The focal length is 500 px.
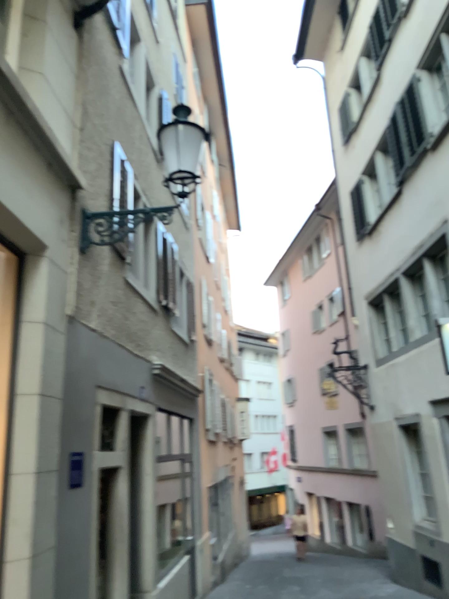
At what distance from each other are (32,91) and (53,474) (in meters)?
2.97

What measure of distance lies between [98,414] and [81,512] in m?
0.87

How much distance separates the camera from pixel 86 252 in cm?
457

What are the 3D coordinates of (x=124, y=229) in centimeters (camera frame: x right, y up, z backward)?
(-98, 66, -478)

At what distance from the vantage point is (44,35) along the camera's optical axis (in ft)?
14.3

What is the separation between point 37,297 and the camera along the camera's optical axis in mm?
3719

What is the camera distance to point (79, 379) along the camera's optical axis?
14.0ft

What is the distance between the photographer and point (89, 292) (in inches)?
180

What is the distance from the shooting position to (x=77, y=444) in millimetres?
4137

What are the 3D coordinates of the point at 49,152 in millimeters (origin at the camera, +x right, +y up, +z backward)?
(-1407, 1162, -3955)

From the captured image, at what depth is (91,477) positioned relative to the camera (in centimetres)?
438

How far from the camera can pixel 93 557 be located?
14.1 feet

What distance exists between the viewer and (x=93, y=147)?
4867 millimetres

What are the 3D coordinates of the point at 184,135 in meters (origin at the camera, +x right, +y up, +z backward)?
(-0.37, 1.49, -4.56)
